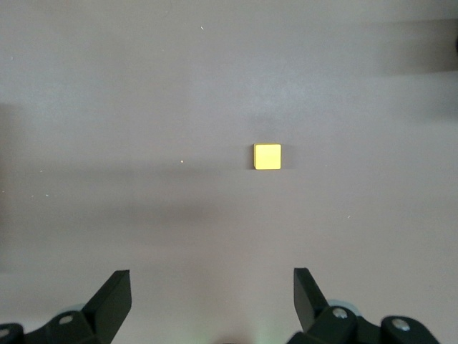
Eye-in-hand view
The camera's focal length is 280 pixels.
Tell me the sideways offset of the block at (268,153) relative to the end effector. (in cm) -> It's 8.8 cm to the right.
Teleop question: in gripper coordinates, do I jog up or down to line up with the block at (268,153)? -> It's up.
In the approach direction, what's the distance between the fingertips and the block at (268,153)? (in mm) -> About 391 mm.
